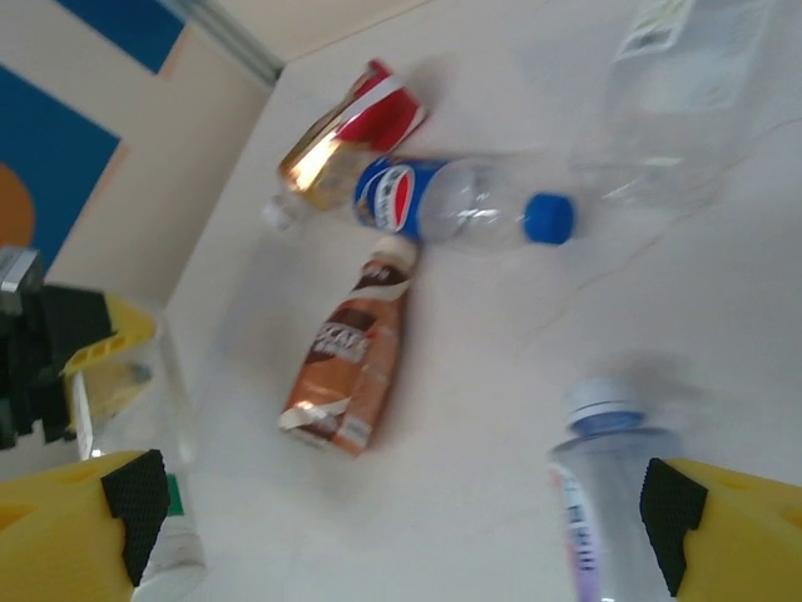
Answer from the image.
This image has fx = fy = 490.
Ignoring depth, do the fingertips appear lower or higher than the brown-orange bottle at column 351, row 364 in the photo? lower
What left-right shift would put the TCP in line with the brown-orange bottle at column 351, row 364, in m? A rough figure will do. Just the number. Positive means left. 0.03
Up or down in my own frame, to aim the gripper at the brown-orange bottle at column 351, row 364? down
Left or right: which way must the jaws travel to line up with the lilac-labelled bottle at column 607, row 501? right
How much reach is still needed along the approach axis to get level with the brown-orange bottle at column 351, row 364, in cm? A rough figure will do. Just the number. 19
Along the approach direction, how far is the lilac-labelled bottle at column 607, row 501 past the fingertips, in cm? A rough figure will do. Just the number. 6
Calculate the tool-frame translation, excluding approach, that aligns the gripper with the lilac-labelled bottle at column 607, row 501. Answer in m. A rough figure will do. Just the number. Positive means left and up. -0.08, -0.08
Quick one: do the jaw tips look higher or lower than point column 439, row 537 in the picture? higher
